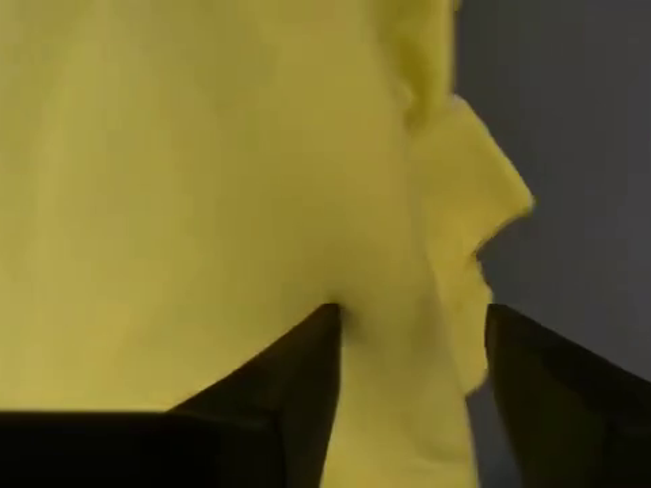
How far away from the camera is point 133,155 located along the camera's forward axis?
0.427ft

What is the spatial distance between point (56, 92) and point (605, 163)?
18.2 cm

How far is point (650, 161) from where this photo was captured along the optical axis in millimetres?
153

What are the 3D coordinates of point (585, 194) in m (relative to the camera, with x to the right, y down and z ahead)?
(0.099, -0.019, 0.158)

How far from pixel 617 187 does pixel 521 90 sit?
0.053 m

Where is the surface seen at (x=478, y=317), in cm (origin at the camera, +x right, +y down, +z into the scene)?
(4.8, 2.3, 13.4)

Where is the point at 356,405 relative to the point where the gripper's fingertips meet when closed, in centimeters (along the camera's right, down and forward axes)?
(-1.2, 2.9, 2.4)

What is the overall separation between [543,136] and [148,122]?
132 millimetres

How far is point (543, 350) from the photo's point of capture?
76mm

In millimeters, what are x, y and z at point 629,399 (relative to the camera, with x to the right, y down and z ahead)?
(43, 22, 58)

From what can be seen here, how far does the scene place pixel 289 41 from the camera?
11.4 centimetres

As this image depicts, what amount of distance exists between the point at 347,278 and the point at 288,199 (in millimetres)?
27

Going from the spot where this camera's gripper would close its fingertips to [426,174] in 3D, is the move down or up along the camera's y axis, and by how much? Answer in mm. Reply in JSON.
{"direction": "up", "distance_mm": 39}

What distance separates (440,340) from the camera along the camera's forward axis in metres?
0.124

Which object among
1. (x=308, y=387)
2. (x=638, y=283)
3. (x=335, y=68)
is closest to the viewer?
(x=308, y=387)

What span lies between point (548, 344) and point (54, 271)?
13.8 cm

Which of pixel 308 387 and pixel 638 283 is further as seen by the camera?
pixel 638 283

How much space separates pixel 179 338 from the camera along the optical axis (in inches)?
5.43

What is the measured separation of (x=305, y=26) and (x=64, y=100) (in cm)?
7.2

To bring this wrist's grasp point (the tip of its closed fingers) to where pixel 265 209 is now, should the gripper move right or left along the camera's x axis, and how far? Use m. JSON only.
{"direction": "left", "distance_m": 0.038}

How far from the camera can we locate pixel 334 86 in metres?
0.115

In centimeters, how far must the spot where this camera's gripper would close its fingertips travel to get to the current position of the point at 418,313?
1.6

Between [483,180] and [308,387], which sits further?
[483,180]

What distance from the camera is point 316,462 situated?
82 mm

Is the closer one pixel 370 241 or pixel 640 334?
pixel 370 241

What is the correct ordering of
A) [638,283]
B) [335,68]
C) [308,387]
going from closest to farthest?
[308,387]
[335,68]
[638,283]

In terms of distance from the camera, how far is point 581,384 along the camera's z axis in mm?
63
